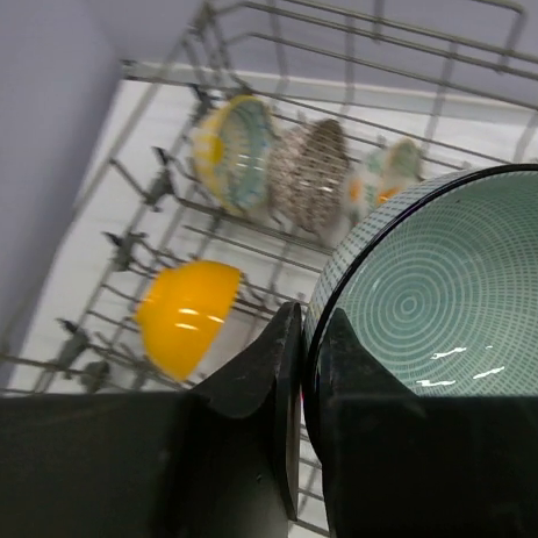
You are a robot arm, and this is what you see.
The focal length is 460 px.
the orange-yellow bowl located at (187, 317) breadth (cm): 6.9
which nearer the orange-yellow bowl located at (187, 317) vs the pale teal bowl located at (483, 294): pale teal bowl
